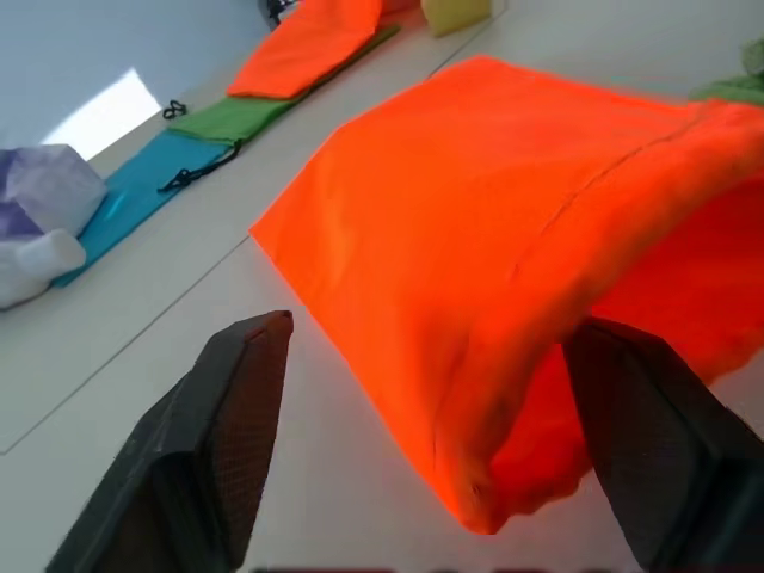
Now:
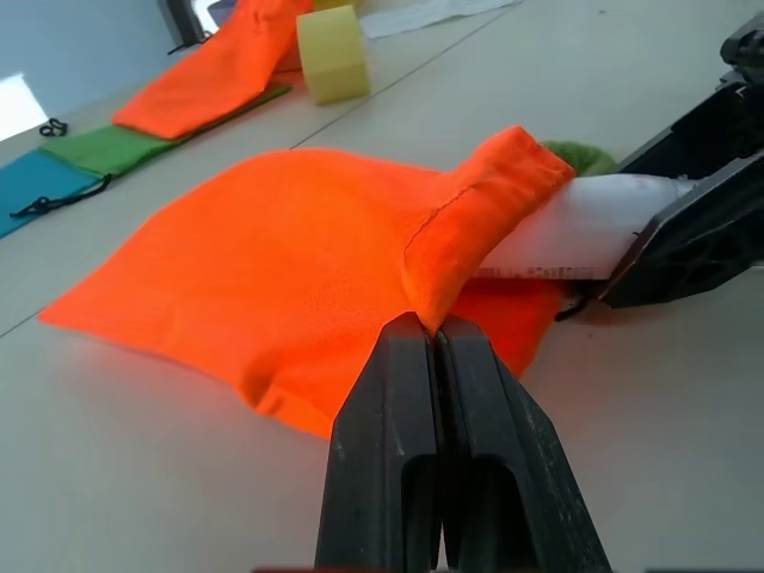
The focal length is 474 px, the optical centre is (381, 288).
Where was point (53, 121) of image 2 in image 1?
[173, 103]
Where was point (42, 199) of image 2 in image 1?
[183, 172]
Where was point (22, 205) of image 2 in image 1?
[166, 180]
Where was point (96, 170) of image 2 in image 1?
[225, 137]
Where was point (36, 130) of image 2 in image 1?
[158, 115]
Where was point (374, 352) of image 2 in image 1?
on the gripper
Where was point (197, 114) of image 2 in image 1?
[311, 68]
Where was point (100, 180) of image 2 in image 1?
[232, 147]
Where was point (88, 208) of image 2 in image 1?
[226, 174]
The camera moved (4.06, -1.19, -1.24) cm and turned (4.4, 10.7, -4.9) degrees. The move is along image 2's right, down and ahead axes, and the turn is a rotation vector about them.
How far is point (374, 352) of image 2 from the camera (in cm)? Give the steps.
Match in image 1: it moves with the camera, so can't triangulate
Depth by eye ~ 7.9 cm
